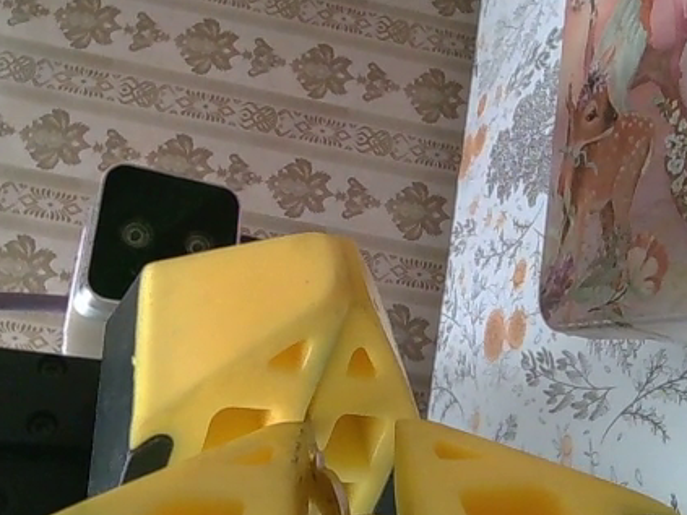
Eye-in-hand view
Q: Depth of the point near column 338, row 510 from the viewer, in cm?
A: Depth: 9.8 cm.
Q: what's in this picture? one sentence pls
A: Yellow gripper parts fill the foreground, with a silver and black device behind them, a striped patterned background and a white floral surface on the right.
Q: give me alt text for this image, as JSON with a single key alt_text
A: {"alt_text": "Yellow gripper in front of a patterned striped background, beside a white floral surface with a fawn-decorated item"}
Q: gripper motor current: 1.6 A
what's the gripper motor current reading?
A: The gripper motor current is 1.6 A.
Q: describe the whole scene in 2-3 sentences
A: Yellow gripper parts with triangular and angular cutouts take up the lower middle of the view, with a small brownish item near where the tips meet. Behind them on the left is a silver device with a black front and what look like two lenses, against a beige striped background with brown ornamental motifs. On the right is a white surface with grey and orange plant prints, and on it an item decorated with a spotted fawn and flowers.
